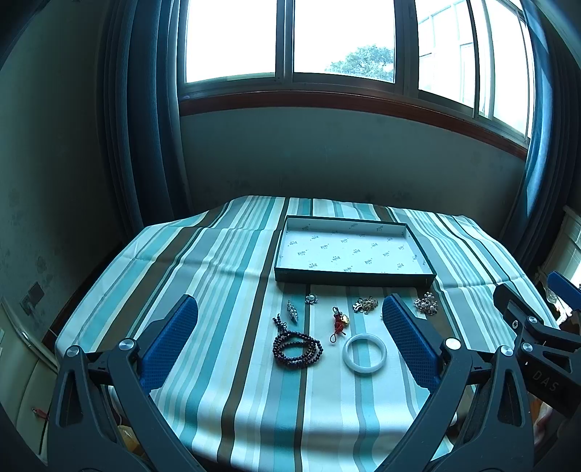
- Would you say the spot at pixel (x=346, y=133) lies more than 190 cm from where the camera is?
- No.
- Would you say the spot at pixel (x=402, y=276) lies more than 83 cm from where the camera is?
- No.
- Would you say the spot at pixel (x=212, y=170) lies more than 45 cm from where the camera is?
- Yes.
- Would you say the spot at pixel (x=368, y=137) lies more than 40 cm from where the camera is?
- Yes.
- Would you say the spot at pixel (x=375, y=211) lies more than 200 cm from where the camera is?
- No.
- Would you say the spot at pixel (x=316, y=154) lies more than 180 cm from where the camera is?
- No.
